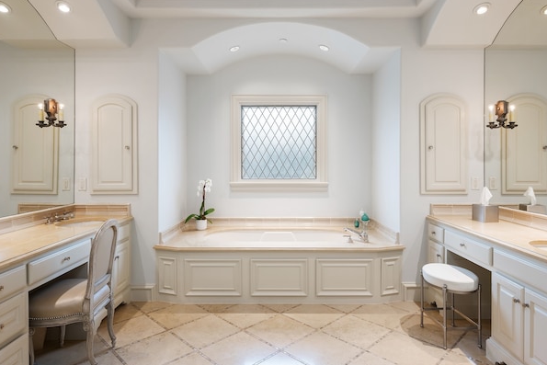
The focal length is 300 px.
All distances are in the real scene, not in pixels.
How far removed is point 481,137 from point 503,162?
43 cm

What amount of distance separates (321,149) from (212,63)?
5.38ft

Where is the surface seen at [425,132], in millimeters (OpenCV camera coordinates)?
(1479, -484, 2974)

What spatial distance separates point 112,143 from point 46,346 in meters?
1.76

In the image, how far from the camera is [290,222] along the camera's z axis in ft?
12.3

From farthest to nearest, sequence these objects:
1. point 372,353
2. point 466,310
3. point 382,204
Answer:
point 382,204
point 466,310
point 372,353

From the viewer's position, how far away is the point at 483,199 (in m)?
2.64

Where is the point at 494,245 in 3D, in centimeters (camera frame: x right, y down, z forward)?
(148, 43, 205)

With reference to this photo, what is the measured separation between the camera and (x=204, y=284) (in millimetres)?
2863

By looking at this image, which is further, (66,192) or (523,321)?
(66,192)

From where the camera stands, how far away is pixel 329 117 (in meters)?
3.78

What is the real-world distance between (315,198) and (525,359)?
2380 mm

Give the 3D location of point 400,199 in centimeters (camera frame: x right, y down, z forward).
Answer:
(125, 16, 299)

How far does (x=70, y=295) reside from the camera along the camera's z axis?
6.07 feet

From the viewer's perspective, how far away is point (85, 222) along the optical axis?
2685 mm

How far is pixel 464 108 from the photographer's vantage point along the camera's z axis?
9.79 ft

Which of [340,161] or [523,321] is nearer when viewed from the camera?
[523,321]

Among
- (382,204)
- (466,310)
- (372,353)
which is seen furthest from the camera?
(382,204)

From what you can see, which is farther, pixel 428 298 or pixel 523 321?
pixel 428 298

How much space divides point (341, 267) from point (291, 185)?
4.14ft

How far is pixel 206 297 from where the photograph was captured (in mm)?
2870

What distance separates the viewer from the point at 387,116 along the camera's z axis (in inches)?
129

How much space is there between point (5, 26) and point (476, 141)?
13.3 ft
